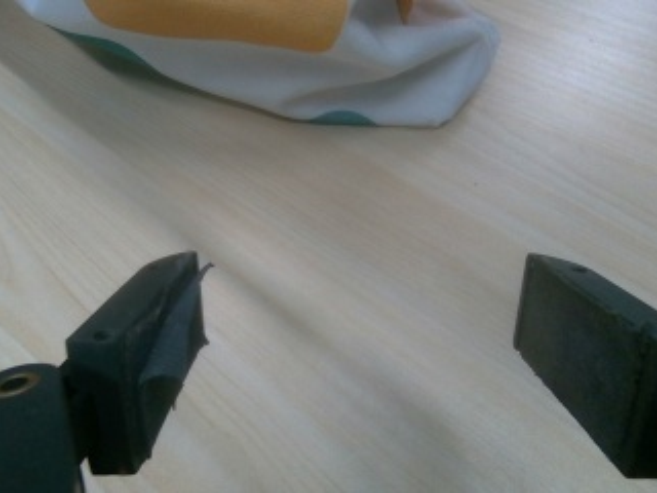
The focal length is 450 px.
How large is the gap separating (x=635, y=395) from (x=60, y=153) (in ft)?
0.71

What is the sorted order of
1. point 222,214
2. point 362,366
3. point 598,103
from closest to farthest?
1. point 362,366
2. point 222,214
3. point 598,103

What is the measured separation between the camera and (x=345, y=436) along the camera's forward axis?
5.10 inches

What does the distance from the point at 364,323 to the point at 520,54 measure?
0.587 feet

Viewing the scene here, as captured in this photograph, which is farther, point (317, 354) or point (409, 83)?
point (409, 83)

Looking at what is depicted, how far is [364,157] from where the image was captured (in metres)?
0.19

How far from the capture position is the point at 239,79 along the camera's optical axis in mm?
186

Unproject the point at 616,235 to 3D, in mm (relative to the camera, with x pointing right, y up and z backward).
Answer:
(110, 4, -173)

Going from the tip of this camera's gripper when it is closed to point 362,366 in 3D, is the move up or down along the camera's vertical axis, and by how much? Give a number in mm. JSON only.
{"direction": "down", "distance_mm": 31}

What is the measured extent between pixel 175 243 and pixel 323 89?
0.09 m

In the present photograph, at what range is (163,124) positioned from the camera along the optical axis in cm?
20.4

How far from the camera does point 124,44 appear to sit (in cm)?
18.2

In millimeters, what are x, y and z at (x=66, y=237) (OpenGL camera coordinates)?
(-100, 4, -167)

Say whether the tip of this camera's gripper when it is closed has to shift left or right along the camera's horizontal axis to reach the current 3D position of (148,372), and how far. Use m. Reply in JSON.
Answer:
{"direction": "left", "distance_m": 0.034}

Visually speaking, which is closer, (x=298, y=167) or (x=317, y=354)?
(x=317, y=354)

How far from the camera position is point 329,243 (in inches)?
6.60

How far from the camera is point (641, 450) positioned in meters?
0.07

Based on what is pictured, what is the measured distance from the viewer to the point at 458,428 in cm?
13.1

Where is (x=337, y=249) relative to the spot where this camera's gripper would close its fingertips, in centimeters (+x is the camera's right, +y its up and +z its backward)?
(-0.3, 0.5, -5.4)

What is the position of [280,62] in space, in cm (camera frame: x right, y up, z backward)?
(-1.9, 7.3, -17.6)

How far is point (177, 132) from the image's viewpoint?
0.20m

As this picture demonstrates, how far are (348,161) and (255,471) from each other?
0.407ft

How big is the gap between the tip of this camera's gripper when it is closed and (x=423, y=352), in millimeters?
49

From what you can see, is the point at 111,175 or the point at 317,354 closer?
the point at 317,354

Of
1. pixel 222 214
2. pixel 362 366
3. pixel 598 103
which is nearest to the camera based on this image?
pixel 362 366

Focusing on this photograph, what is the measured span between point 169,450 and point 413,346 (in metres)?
0.08

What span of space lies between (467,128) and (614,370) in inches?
6.02
